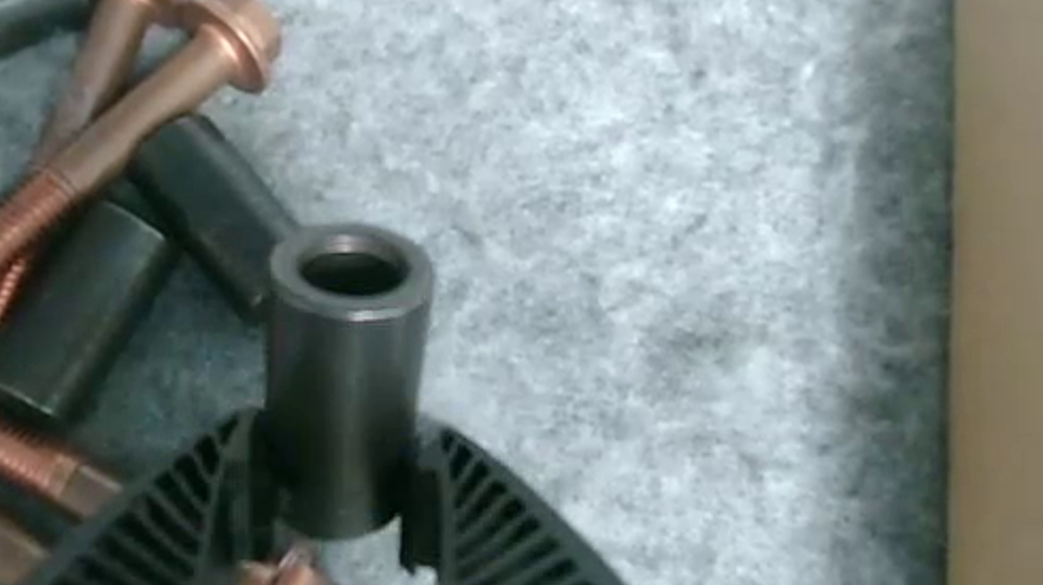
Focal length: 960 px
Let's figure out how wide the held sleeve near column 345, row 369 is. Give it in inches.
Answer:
It measures about 0.7 in.
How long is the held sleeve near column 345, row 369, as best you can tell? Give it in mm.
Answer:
I'd put the held sleeve near column 345, row 369 at 41 mm.
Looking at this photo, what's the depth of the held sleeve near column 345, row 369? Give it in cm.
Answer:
Roughly 10.7 cm from the viewpoint.
